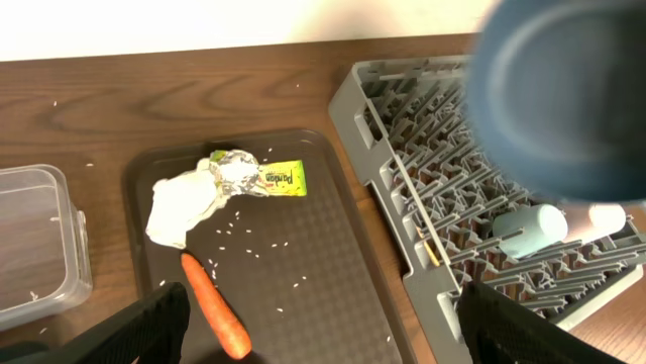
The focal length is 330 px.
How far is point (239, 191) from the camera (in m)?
0.45
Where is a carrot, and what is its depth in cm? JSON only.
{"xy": [227, 328], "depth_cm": 36.3}
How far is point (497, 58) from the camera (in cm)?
24.7
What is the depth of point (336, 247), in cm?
47.1
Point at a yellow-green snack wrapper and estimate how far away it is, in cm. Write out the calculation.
Pixel: (281, 181)
Edges: (258, 181), (304, 177)
Size in pixels = √((304 - 258)² + (181 - 177)²) = 46 px
True size ≈ 6.8 cm
Depth = focal length · true size / size in pixels = 330 · 6.8 / 46 = 48.8 cm
